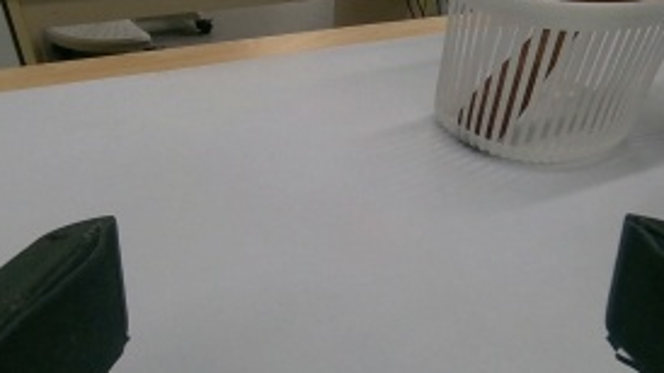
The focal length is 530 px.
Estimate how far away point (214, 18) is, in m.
2.19
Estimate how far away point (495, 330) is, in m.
0.21
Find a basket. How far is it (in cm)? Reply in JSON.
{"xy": [553, 71], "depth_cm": 26.7}
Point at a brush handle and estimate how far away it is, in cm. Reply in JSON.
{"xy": [507, 85], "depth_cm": 28.1}
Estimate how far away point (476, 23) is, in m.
0.28
